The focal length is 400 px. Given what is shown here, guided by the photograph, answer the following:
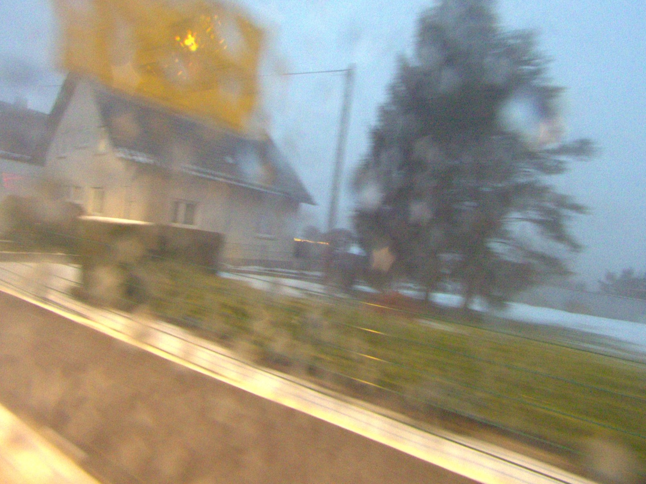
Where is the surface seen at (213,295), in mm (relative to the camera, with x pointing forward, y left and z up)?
(5554, 1526, -727)

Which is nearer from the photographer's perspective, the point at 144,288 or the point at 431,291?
the point at 144,288

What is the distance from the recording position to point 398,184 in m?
14.8

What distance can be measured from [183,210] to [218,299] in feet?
48.0

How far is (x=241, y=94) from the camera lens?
1.18 meters

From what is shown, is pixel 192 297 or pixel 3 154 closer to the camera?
pixel 192 297

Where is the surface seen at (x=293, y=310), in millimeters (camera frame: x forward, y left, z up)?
(4721, 348, -784)

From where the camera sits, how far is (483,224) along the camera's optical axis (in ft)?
43.4

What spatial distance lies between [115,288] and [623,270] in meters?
6.54

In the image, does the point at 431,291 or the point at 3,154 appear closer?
the point at 431,291

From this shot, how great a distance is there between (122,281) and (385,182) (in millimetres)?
10164

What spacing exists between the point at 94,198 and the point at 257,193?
7.92m

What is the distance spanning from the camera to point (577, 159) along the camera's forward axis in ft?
4.82

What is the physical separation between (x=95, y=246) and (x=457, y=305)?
17756 millimetres

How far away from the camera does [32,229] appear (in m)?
13.4

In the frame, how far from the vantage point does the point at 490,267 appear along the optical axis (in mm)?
13152

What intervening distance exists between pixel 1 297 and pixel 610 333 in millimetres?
20181

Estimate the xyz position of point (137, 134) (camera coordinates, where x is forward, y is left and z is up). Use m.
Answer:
(17.63, 8.14, 4.56)

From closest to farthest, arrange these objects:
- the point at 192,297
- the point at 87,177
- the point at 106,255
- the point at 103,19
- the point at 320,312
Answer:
the point at 103,19
the point at 320,312
the point at 192,297
the point at 106,255
the point at 87,177

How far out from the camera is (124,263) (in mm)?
6211

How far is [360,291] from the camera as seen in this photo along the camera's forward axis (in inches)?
736

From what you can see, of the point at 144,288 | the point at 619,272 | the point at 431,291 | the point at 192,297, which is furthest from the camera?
the point at 431,291

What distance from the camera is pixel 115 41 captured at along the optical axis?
1109 millimetres
